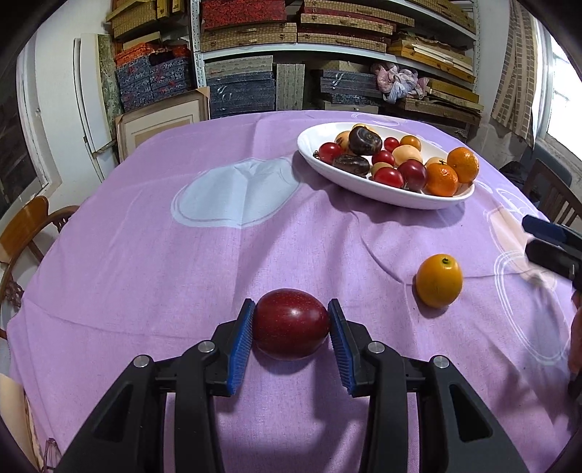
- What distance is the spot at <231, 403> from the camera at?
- 4.1 inches
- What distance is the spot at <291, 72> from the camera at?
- 39.6 inches
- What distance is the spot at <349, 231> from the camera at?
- 7.9 inches
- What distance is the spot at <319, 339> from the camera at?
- 4.2 inches
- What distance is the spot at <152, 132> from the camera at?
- 39.8 inches
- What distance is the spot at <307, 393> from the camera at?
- 4.3 inches
